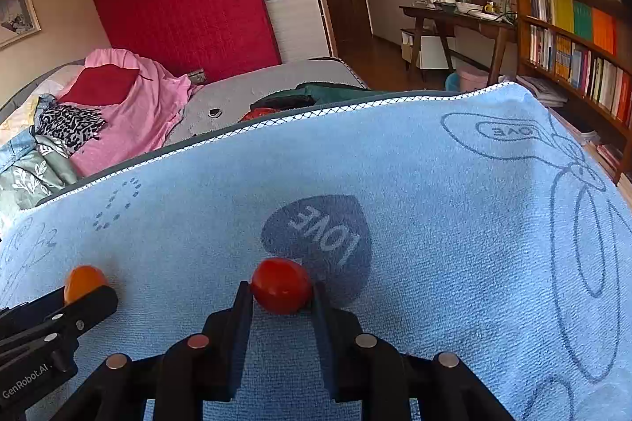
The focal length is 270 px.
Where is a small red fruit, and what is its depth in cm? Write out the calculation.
Pixel: (281, 285)
Edge pixels: (270, 312), (293, 261)
Size in the image = sqrt((293 - 270)^2 + (312 - 261)^2) = 56 px
True size ≈ 2.5 cm
Distance = focal length * true size / size in the image = 270 * 2.5 / 56 = 12.1 cm
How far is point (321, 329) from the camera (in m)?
0.090
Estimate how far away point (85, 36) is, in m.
1.785
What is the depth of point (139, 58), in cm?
148.0
